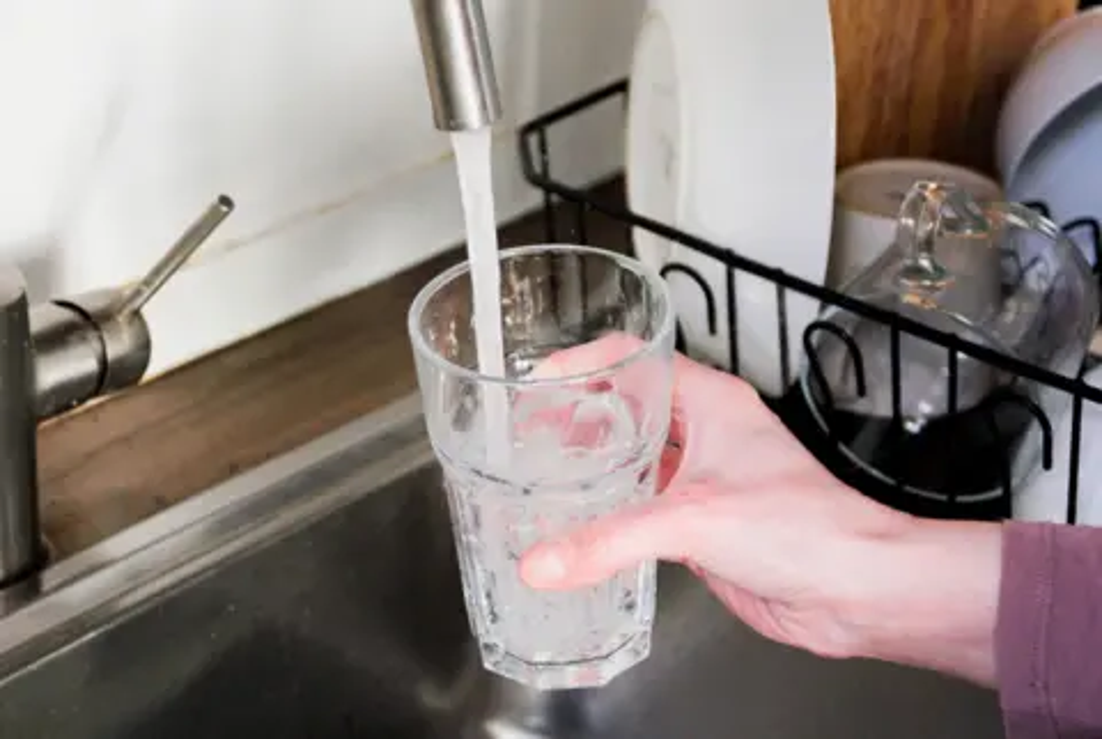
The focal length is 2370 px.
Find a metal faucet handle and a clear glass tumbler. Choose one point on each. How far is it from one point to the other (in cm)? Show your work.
Metal faucet handle: pixel (106, 329), depth ≈ 82.3 cm
Clear glass tumbler: pixel (547, 448), depth ≈ 75.4 cm
Difference across the image ≈ 15.8 cm
Depth difference = 82.3 − 75.4 = 6.9 cm
Straight-line distance = √(difference across the image² + depth difference²) = √(15.8² + 6.9²) = 17.2 cm
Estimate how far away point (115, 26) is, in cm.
87.2
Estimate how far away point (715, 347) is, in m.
0.936
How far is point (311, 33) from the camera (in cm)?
94.1
